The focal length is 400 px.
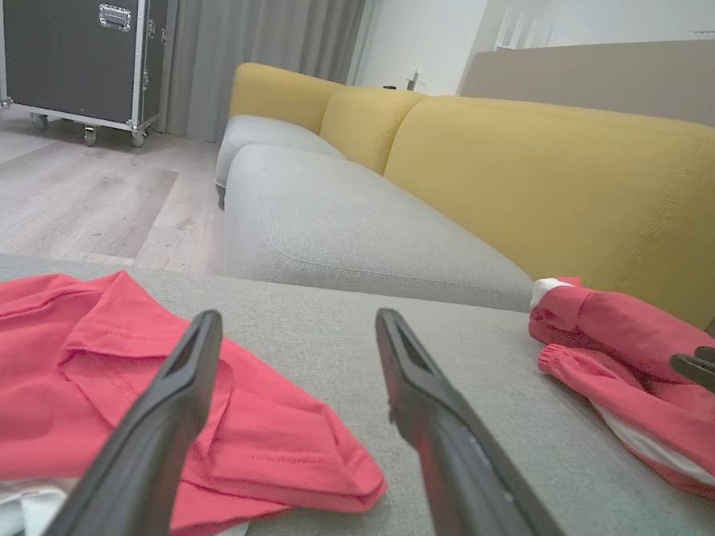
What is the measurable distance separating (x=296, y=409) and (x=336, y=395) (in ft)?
0.205

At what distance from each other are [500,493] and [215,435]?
0.468ft

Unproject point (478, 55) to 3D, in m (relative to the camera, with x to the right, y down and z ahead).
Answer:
(0.495, -0.885, 1.773)

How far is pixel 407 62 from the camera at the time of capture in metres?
2.355

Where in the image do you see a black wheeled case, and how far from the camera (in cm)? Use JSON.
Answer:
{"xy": [77, 55], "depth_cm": 189.4}

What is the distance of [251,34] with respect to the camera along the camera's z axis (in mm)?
3037

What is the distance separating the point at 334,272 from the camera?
0.600m

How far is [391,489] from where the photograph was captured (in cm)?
19.5

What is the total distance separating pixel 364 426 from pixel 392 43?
281.4 cm

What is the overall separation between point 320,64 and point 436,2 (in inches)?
54.33

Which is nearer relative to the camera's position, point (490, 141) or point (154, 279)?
point (154, 279)

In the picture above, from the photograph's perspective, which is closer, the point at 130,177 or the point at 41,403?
the point at 41,403

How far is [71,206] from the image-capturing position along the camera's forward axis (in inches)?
50.20

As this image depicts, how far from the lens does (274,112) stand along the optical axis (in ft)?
8.396

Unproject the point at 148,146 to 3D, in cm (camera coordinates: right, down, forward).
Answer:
(-136.4, -80.6, 245.7)

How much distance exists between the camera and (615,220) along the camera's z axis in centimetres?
74.9

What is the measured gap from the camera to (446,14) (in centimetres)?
203.1

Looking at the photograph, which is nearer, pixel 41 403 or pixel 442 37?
pixel 41 403
